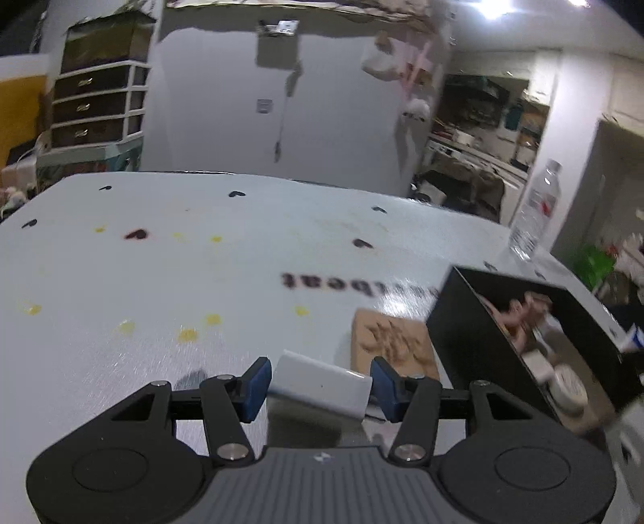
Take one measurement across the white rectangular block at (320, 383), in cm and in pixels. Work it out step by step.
True size: about 2.1 cm
Opposite edges: (314, 406), (327, 363)
Size in pixels = sqrt((327 - 314)^2 + (406 - 363)^2) = 45 px
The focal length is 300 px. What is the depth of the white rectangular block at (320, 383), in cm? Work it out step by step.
Depth = focal length * true size / size in pixels = 300 * 2.1 / 45 = 14.0 cm
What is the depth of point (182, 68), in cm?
77.0
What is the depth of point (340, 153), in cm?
107.7
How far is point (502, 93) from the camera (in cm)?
203.1
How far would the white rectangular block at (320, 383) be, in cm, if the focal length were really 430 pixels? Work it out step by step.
Depth = focal length * true size / size in pixels = 430 * 2.1 / 45 = 20.1 cm
